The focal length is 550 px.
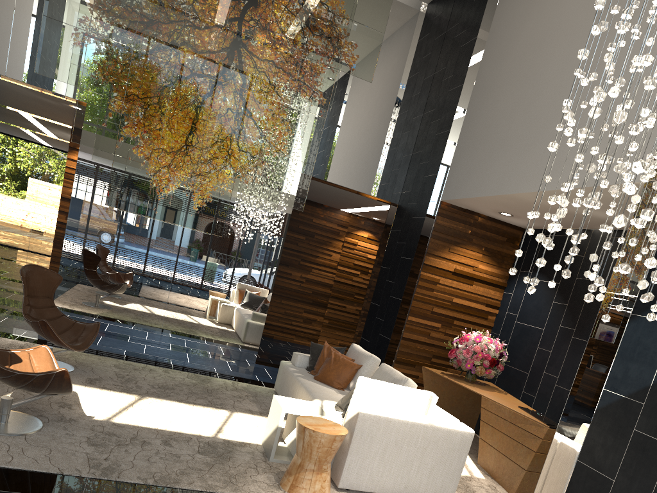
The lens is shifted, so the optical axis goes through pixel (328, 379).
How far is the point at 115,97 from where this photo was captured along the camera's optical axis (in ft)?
20.0

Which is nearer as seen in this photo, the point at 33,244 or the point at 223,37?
the point at 223,37

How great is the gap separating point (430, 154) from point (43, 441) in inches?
240

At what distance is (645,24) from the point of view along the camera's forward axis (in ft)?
14.0

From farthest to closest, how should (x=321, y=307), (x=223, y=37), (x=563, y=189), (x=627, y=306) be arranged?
(x=321, y=307) → (x=223, y=37) → (x=627, y=306) → (x=563, y=189)

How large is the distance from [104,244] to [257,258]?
2.03m

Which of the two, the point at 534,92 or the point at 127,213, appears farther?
the point at 127,213

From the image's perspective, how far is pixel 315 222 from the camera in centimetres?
1086

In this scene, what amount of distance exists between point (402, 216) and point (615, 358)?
471 centimetres

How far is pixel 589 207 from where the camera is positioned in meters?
2.09

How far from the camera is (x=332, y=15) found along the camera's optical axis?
255 inches

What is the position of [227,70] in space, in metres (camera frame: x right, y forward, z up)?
(-1.16, 6.33, 3.53)

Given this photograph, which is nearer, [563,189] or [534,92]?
[563,189]

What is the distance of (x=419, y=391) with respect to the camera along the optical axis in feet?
14.9

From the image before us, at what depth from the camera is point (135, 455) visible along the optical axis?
3.93 m

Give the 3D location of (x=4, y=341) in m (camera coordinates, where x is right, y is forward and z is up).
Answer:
(-3.45, 5.89, 0.41)

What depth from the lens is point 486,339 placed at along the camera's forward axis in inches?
257

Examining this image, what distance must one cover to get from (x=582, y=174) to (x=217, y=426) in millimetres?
3807

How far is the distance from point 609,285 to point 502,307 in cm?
340

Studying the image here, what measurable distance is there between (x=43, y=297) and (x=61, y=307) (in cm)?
196

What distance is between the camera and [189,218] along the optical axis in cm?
663

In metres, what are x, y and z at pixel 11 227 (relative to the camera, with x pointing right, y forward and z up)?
(-8.50, 14.85, 4.08)

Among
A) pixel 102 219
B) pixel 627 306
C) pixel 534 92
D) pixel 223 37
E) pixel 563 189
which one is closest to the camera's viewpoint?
pixel 563 189
